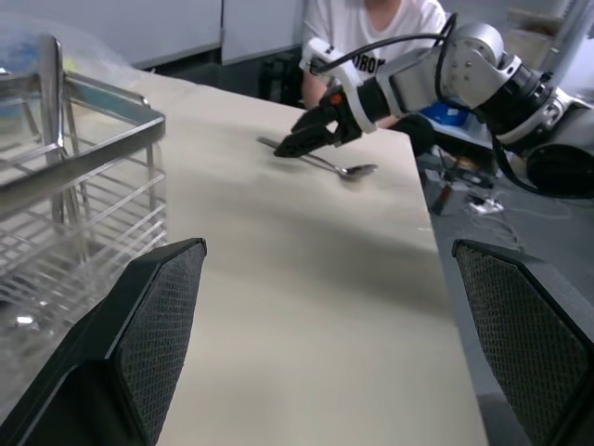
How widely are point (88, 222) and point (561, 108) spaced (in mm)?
389

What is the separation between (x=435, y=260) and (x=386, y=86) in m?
0.190

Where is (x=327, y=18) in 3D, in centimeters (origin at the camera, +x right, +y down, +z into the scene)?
(7.7, -53.5, 94.2)

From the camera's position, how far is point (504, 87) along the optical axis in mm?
333

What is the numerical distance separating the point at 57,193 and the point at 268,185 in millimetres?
302

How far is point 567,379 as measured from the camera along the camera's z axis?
6.1 cm

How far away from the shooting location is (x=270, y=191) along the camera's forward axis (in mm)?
422

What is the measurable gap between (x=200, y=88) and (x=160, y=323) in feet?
2.205

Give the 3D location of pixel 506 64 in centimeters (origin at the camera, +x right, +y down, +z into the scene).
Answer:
(19.1, -14.7, 33.2)

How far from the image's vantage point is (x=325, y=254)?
349mm

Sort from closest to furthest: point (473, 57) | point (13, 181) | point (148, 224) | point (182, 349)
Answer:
point (182, 349) < point (13, 181) < point (148, 224) < point (473, 57)

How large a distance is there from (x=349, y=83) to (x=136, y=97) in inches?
10.31

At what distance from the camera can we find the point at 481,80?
33.7cm

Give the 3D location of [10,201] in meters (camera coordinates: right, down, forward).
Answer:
(-0.096, -0.008, 0.122)

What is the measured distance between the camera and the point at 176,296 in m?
0.080

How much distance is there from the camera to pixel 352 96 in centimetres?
40.2

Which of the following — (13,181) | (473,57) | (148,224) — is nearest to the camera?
(13,181)

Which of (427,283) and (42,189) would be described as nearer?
(42,189)

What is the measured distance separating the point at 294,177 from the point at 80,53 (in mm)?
335

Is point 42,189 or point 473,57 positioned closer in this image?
point 42,189

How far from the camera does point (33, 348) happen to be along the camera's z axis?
18.0 cm

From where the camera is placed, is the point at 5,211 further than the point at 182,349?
Yes

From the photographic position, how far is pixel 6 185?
0.388ft
